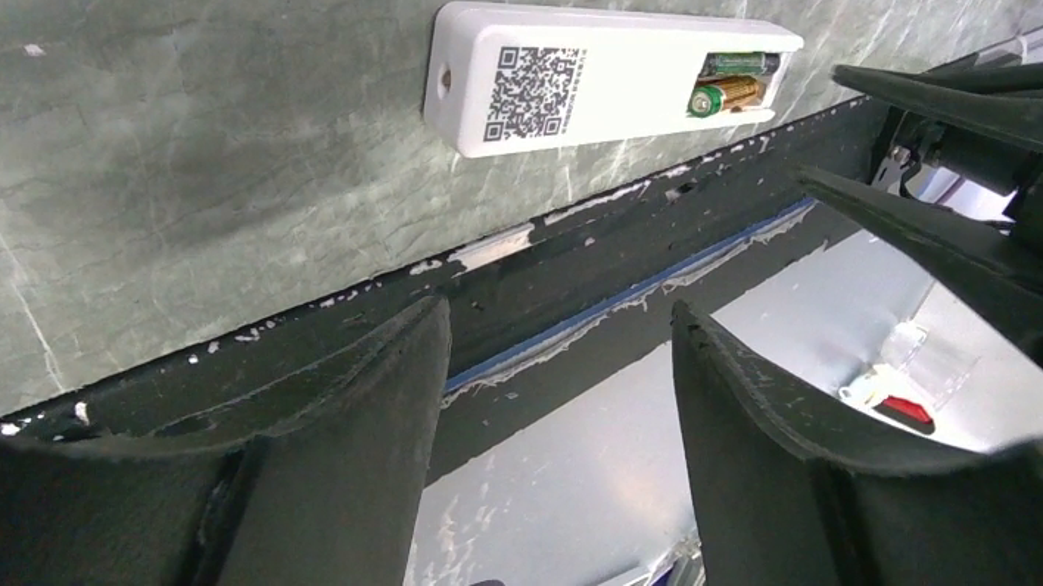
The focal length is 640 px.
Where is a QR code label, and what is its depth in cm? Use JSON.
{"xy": [536, 71], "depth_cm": 16.2}
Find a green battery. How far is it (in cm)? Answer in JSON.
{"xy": [722, 64], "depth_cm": 21.7}
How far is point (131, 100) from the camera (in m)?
0.125
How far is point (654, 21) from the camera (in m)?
0.194
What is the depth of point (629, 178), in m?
0.252
